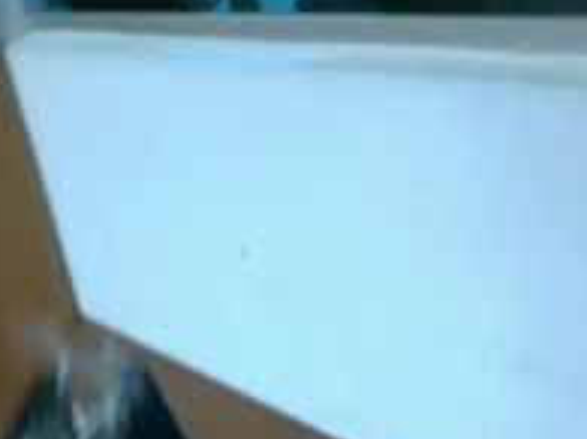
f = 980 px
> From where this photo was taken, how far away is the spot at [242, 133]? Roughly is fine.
808 millimetres
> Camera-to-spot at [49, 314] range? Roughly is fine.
1133 millimetres
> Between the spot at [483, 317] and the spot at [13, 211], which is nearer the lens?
the spot at [483, 317]
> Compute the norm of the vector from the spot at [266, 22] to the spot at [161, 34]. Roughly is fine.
112 millimetres
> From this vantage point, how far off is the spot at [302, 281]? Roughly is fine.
837 millimetres
